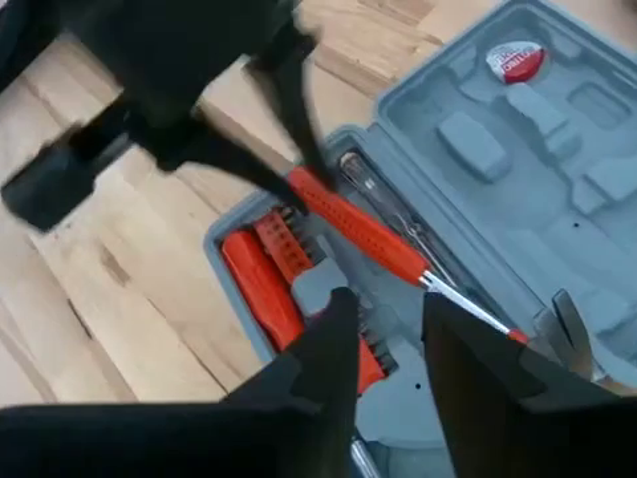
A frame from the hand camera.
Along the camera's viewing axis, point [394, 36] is 12 inches out.
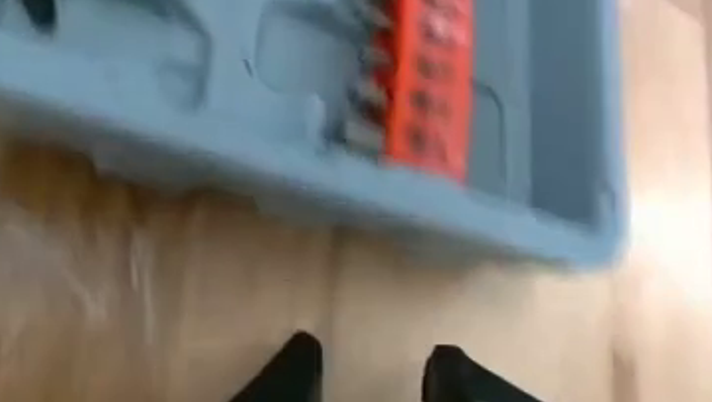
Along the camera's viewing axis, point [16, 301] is 3 inches out.
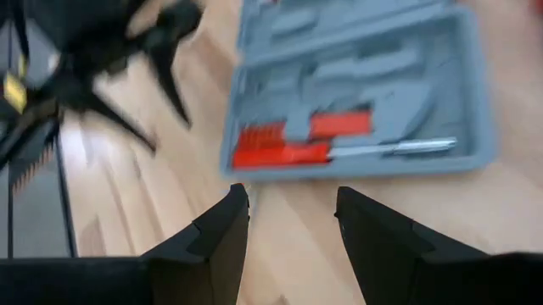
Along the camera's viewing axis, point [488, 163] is 7 inches out.
